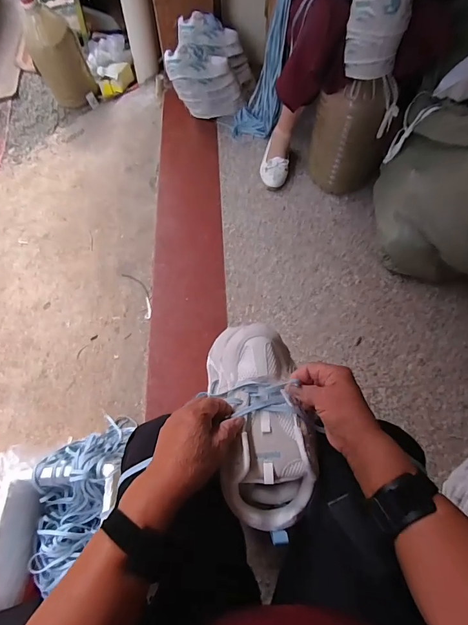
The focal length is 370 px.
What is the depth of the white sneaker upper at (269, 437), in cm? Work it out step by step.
Edges: (248, 324), (277, 531)
True size ≈ 25.9 cm
Size in pixels = √((277 - 248)² + (531 - 324)²) = 209 px
Depth = focal length · true size / size in pixels = 370 · 25.9 / 209 = 45.9 cm
